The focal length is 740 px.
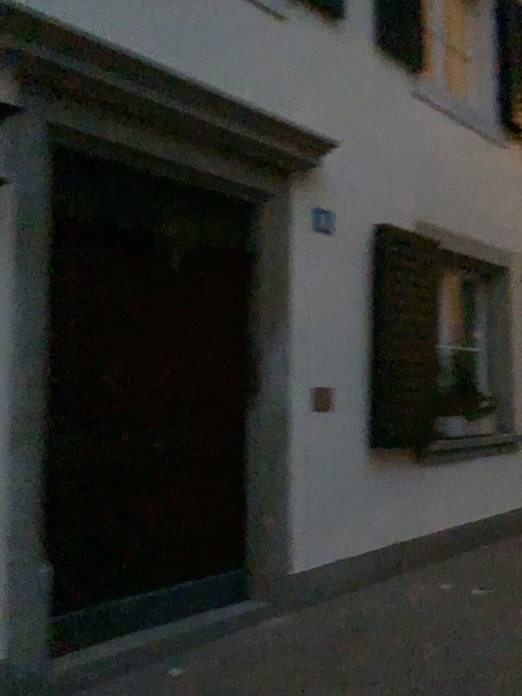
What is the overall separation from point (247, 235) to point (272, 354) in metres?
0.71

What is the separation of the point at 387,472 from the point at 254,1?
3.04 m

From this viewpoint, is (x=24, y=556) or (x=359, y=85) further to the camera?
(x=359, y=85)

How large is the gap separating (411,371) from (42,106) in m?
2.82

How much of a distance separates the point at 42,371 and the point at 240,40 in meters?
2.19

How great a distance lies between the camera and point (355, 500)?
4.73 m

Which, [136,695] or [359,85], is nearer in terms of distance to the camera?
[136,695]

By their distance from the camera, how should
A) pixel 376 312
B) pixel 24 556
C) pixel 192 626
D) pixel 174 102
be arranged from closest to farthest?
pixel 24 556, pixel 174 102, pixel 192 626, pixel 376 312

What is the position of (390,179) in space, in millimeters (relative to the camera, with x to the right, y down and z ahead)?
(869, -1127, 4926)

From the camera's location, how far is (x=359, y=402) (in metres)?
4.72

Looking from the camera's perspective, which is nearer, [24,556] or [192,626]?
[24,556]

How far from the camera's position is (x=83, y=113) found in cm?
330

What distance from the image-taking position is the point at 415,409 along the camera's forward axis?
15.9 ft

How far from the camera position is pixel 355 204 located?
4.70 metres

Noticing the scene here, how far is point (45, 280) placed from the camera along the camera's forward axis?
3296 millimetres

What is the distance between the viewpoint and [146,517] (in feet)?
12.5

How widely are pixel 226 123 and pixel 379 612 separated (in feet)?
9.34

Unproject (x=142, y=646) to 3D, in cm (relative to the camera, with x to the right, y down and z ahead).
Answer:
(-56, 142, 358)

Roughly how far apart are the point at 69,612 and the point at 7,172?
6.39 feet

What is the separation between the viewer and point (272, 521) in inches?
168

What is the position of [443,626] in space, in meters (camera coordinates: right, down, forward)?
(0.99, 1.52, 4.06)

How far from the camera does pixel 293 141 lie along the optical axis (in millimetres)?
4262

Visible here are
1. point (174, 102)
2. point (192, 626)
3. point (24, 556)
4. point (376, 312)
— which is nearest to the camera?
point (24, 556)
